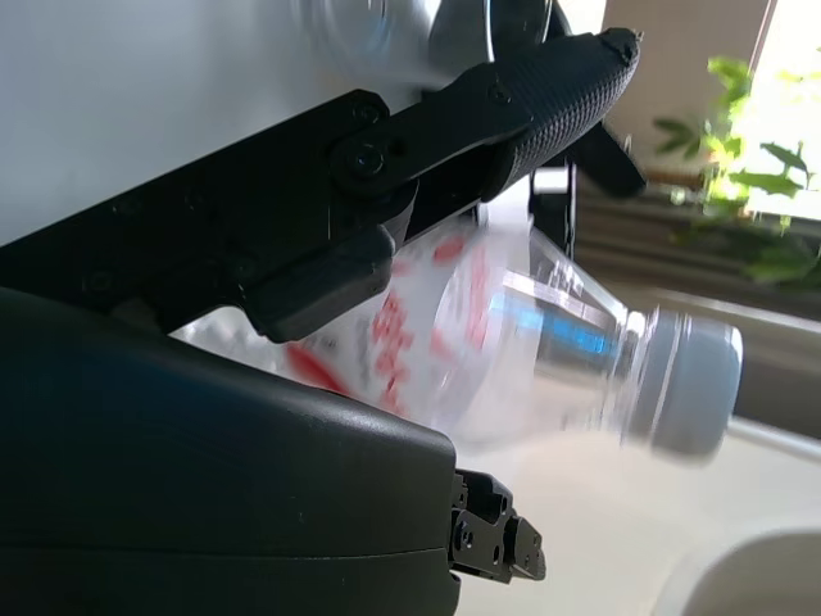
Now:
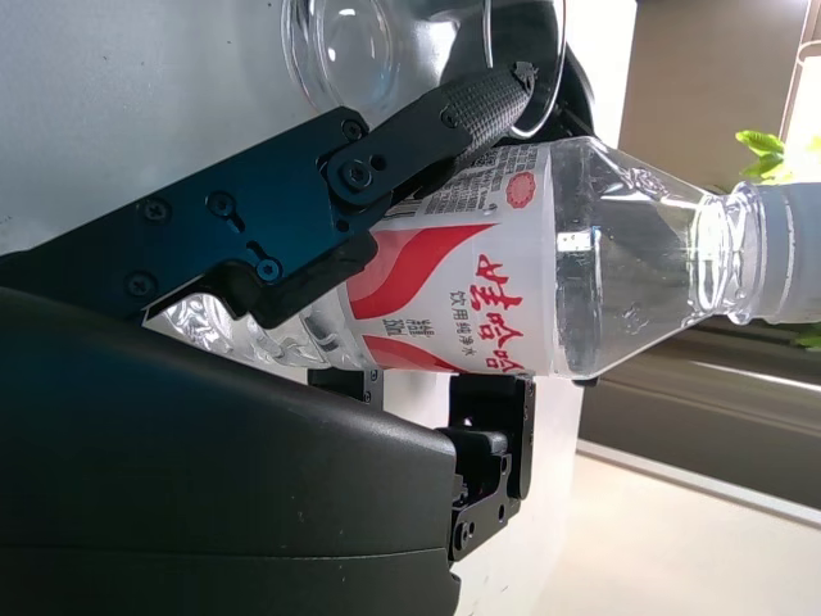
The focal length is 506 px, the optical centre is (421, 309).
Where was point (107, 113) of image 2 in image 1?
[144, 72]
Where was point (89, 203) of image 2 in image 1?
[133, 156]
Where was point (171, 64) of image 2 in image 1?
[195, 22]
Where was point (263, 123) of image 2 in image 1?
[273, 74]
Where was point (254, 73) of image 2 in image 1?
[265, 26]
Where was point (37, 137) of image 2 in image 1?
[90, 99]
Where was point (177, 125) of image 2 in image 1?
[202, 79]
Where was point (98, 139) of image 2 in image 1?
[138, 97]
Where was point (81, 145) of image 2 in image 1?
[125, 103]
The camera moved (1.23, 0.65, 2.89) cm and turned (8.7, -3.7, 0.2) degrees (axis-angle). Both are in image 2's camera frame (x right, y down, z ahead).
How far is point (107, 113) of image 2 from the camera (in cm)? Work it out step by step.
In image 1: (144, 72)
Lens distortion: small
Without the rotation = (144, 72) rotated by (-8.7, 3.7, -0.2) degrees = (198, 167)
Disparity in x = 198 - 107 = 91 px
Pixels from centre = 198 - 421 = -223 px
Depth = (focal length * move right - pixels from centre * move ahead) / disparity = (506 * 1.23 - (-223) * 2.89) / 91 = (622.38 - (-644.47)) / 91 = 1266.85 / 91 = 13.9 cm
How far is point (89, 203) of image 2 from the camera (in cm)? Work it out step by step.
In image 1: (133, 156)
Lens distortion: small
Without the rotation = (133, 156) rotated by (-8.7, 3.7, -0.2) degrees = (183, 241)
Disparity in x = 183 - 89 = 94 px
Pixels from centre = 183 - 421 = -238 px
Depth = (focal length * move right - pixels from centre * move ahead) / disparity = (506 * 1.23 - (-238) * 2.89) / 94 = (622.38 - (-687.82)) / 94 = 1310.2 / 94 = 13.9 cm
